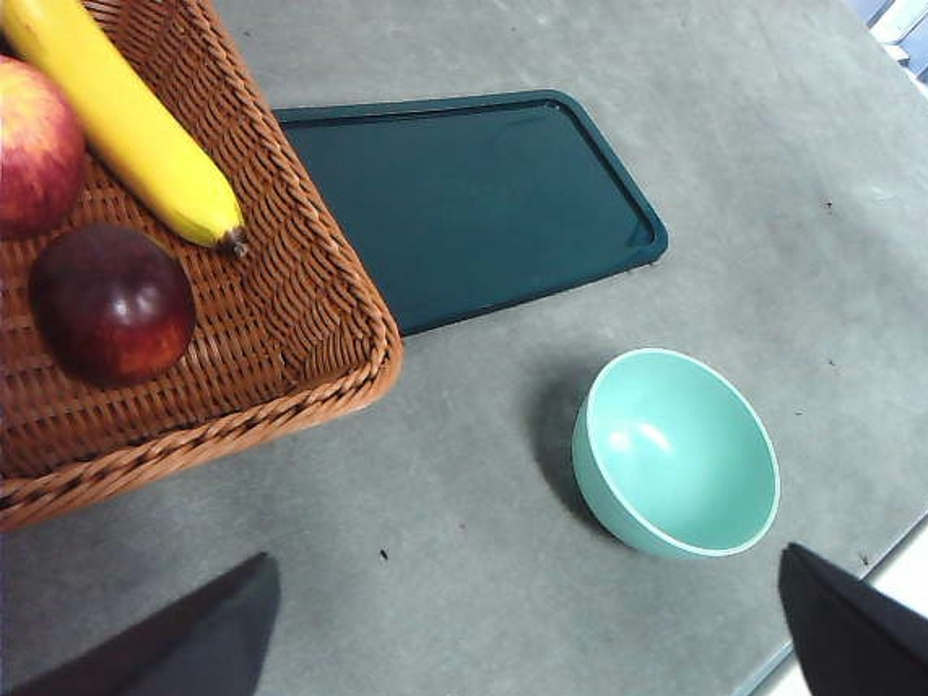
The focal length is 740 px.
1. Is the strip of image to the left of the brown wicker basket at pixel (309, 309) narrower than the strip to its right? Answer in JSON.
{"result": "yes"}
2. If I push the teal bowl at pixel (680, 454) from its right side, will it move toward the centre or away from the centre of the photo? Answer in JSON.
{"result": "toward the centre"}
